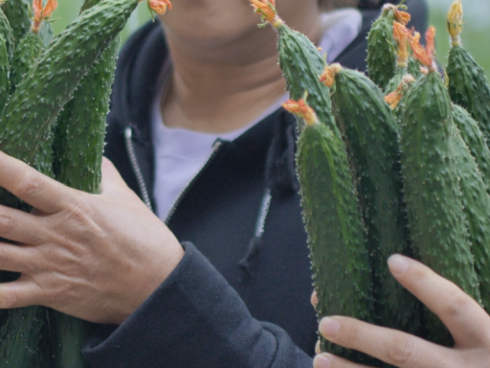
### For this image, determine the depth of the spot at pixel column 477, row 83. Use m.
~0.668m

### Tell me how much more distant the spot at pixel column 258, row 228 is than the spot at pixel column 443, row 140. Use m.
~0.280m

### Please report the distance between the lens and the green cucumber at pixel column 434, row 192. Use m.
~0.590m

### If I drew a straight line from the spot at pixel column 258, row 228 to the green cucumber at pixel column 434, row 192, how long would it be (m)?
~0.301m

### How far from the camera would you say the spot at pixel column 367, row 280 is (m)?
~0.611m

### Kindly provide the distance between the spot at pixel column 367, row 280 and the spot at pixel column 443, row 140. Use m.
~0.106m

